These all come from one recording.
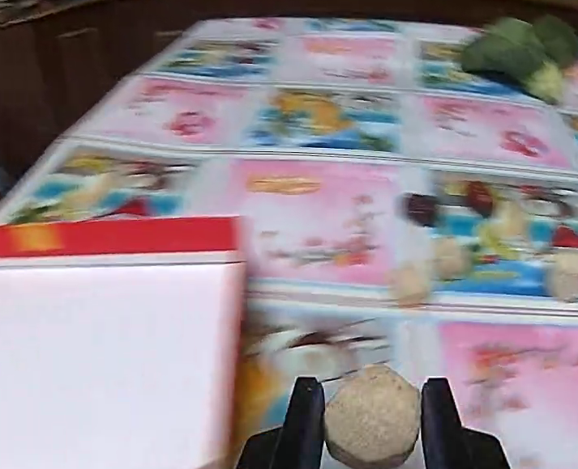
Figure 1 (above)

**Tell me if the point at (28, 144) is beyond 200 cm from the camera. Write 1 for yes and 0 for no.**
0

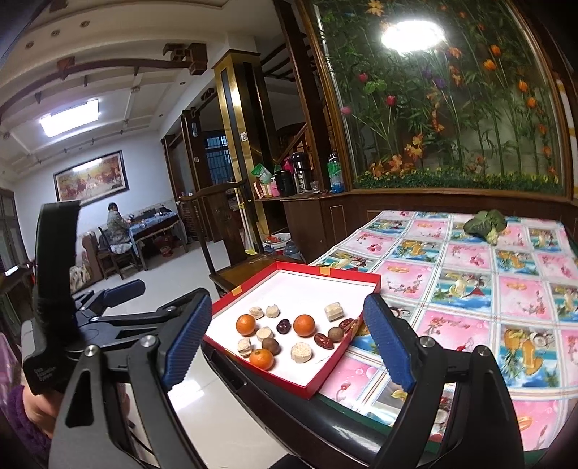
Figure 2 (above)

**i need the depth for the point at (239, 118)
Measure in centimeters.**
209.6 cm

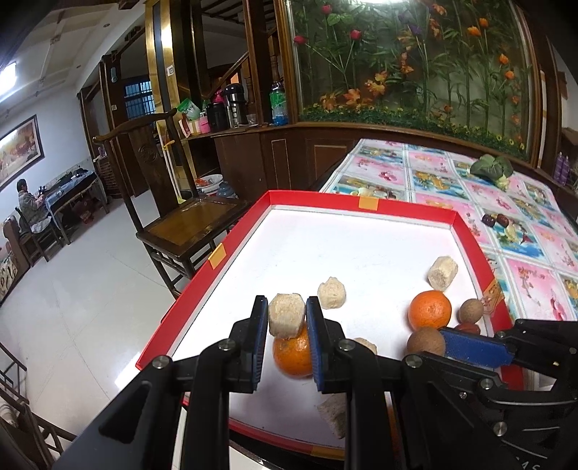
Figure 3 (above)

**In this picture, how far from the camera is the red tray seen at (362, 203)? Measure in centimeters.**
26.7 cm

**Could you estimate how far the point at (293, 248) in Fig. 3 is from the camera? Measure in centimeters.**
23.6 cm

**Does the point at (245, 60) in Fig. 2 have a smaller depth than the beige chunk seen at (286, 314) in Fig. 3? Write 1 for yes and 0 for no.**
0

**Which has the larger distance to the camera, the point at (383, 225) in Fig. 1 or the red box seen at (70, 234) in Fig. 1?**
the point at (383, 225) in Fig. 1

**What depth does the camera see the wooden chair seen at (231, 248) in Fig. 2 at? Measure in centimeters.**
133.6 cm

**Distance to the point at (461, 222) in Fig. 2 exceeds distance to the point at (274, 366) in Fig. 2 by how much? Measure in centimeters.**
29.7 cm

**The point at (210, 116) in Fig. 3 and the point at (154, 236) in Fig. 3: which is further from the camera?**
the point at (210, 116) in Fig. 3

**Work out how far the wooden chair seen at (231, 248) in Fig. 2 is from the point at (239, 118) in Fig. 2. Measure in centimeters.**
155.2 cm

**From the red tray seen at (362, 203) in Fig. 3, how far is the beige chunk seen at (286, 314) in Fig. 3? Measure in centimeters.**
20.1 cm

